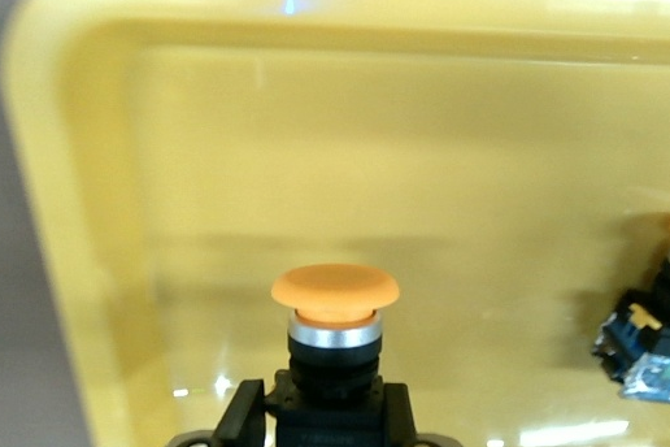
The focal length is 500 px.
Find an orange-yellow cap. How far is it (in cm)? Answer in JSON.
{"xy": [326, 293], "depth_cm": 14.3}
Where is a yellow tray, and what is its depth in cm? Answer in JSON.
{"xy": [496, 142], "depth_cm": 19.3}
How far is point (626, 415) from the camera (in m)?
0.264
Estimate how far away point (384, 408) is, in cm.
14.1
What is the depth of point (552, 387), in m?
0.250
